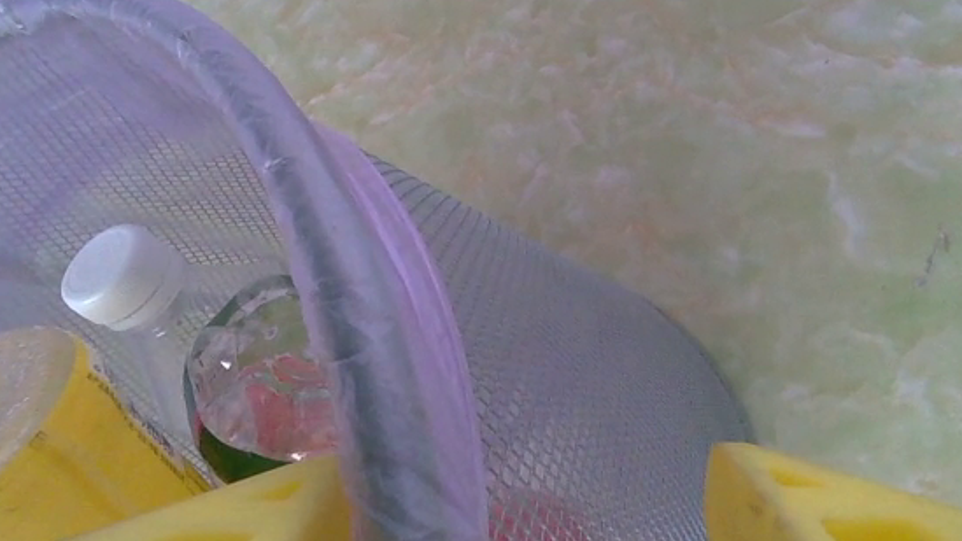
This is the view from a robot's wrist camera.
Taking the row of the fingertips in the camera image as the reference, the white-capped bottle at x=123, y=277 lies above it.
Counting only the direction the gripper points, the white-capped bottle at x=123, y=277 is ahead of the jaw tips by 4.5 inches.
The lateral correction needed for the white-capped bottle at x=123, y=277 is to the left.
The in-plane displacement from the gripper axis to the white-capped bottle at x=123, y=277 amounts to 5.0 inches to the left and 1.4 inches down.
